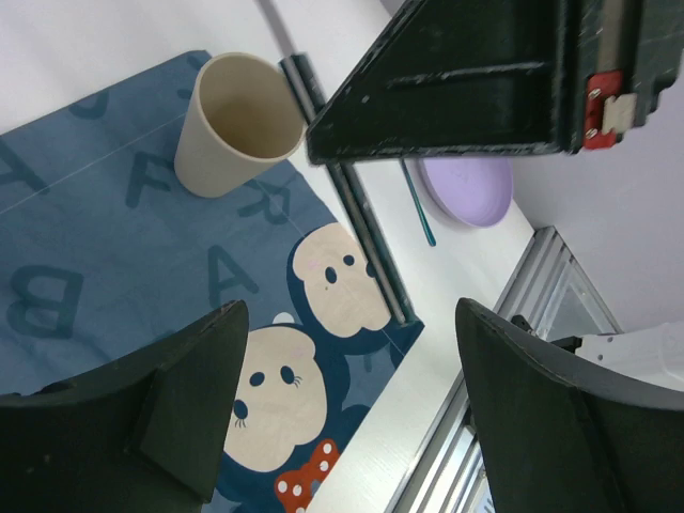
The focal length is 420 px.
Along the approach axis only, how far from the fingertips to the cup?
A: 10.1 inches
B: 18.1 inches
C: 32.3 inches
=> A
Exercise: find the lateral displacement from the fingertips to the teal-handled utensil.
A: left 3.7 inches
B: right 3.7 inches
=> B
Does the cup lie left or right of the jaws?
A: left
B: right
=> A
